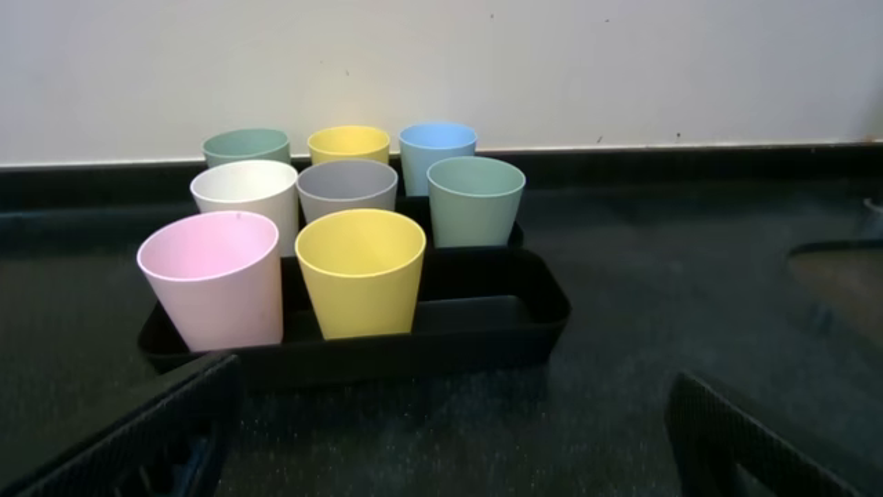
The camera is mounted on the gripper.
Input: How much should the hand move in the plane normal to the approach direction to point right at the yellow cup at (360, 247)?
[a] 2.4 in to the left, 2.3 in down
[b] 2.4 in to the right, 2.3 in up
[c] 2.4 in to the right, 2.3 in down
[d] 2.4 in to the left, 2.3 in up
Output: a
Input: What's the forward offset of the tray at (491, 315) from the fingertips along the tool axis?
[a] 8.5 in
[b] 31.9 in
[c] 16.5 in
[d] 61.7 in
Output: a
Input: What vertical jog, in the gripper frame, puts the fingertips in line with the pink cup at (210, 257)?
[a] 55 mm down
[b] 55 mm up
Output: a
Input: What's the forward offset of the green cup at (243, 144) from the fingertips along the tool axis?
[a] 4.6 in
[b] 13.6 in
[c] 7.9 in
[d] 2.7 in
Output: b
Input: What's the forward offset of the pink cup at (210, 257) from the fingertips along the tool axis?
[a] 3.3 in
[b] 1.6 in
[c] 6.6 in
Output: c
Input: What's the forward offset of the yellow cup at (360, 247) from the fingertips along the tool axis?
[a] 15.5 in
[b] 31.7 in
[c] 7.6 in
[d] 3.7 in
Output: c
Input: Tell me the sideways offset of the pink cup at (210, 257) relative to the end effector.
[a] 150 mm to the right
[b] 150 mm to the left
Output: b
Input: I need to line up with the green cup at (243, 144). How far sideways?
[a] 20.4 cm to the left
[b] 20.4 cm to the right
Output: a
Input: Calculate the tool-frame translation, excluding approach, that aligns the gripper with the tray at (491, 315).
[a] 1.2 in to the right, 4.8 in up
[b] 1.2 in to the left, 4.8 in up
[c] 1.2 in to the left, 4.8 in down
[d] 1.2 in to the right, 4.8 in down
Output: d
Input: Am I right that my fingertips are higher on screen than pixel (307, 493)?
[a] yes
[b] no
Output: a
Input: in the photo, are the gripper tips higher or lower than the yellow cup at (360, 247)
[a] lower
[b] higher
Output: a
